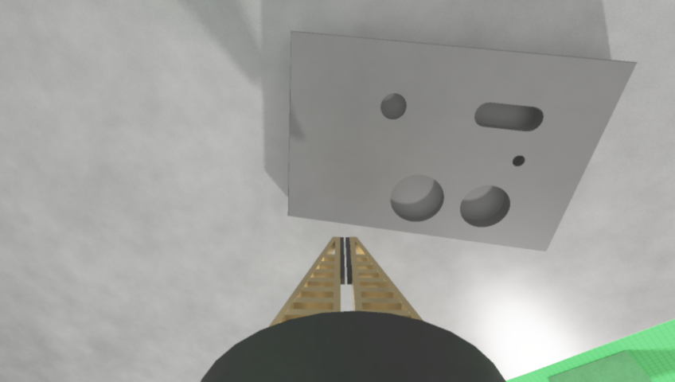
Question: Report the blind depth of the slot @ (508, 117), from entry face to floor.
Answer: 1.0 cm.

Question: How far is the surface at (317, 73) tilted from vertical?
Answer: 90°.

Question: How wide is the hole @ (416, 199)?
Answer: 3.3 cm.

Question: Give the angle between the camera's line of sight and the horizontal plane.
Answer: 65°.

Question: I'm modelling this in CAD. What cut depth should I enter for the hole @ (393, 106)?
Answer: 0.6 cm.

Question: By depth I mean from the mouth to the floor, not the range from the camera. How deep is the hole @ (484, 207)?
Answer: 0.9 cm.

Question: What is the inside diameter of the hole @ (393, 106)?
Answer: 1.4 cm.

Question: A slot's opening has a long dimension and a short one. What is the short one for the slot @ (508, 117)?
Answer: 1.3 cm.

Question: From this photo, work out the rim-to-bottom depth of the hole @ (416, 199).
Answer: 0.6 cm.

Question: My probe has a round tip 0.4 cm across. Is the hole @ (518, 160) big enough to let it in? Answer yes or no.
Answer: Yes.

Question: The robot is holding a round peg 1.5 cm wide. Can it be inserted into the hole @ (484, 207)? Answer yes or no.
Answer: Yes.

